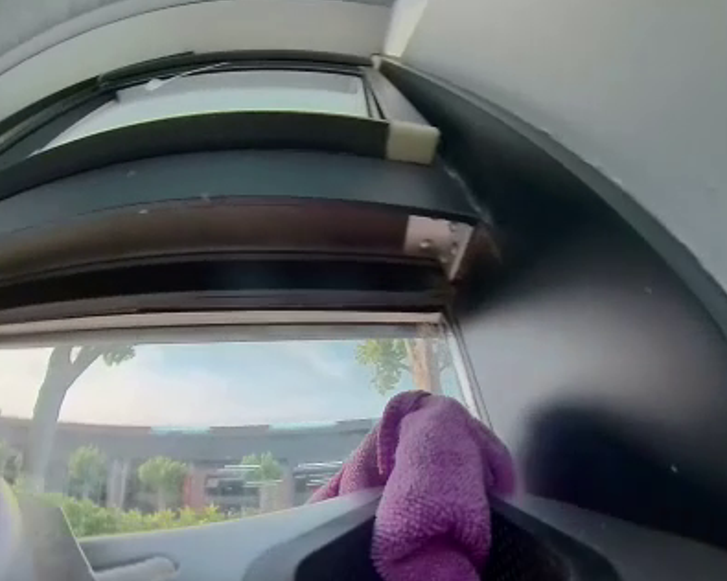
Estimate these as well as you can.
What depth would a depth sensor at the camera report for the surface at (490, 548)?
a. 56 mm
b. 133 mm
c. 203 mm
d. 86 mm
a
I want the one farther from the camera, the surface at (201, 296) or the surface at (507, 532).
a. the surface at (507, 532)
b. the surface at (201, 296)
b
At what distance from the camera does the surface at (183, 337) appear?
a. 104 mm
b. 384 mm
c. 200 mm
c
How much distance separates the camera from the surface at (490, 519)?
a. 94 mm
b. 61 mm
b
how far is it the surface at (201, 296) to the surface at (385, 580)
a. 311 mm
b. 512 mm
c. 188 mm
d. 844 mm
c
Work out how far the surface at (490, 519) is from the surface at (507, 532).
8 mm.
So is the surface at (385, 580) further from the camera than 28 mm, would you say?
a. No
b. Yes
b
